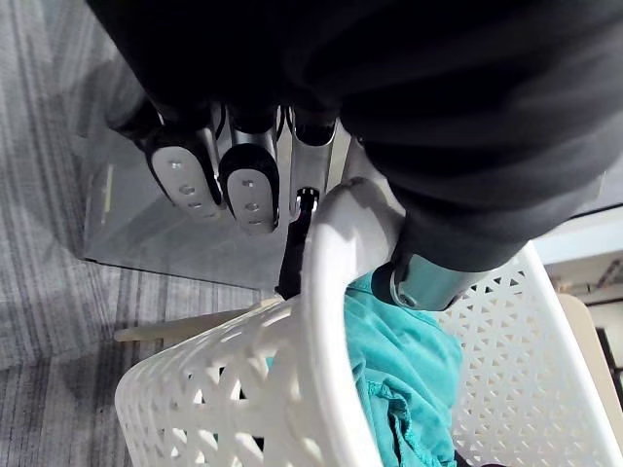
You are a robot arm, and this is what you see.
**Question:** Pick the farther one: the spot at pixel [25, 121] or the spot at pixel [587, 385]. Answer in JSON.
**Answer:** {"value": "spot at pixel [25, 121]"}

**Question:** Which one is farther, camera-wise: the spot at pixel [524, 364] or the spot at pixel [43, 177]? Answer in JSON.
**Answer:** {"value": "spot at pixel [43, 177]"}

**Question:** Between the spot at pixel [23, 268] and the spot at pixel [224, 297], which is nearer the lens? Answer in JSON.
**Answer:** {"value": "spot at pixel [23, 268]"}

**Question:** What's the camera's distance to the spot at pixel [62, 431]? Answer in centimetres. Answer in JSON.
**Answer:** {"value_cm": 50.3}

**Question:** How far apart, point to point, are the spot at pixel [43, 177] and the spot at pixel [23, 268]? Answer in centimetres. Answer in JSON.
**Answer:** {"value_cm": 18.0}

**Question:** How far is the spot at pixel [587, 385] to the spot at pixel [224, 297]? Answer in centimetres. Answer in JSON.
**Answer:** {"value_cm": 77.9}

